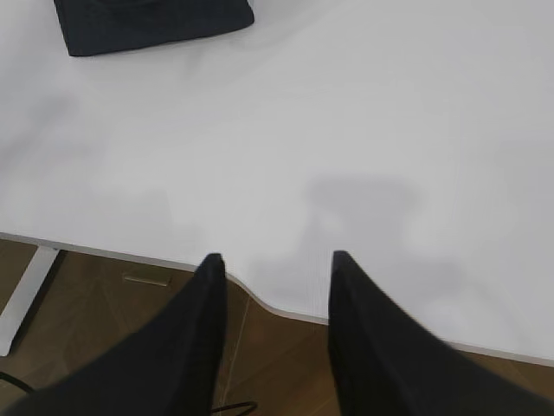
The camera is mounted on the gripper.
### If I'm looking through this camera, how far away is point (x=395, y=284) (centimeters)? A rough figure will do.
35 cm

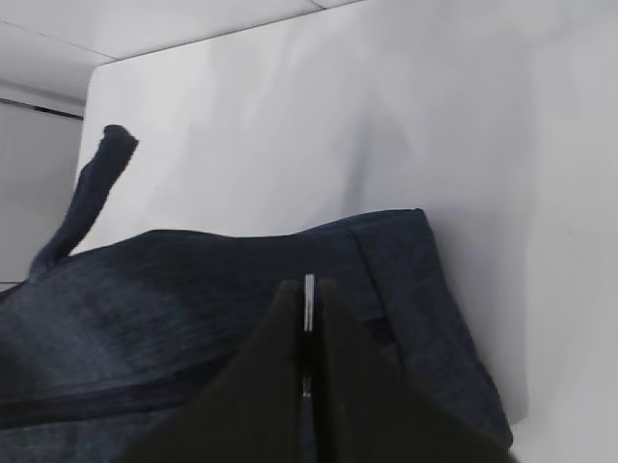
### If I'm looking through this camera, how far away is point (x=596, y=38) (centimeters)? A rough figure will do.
23 cm

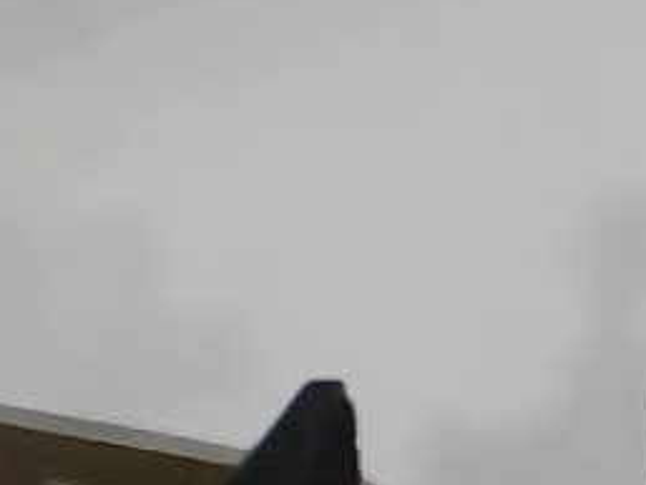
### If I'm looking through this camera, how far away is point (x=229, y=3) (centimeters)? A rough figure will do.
51 cm

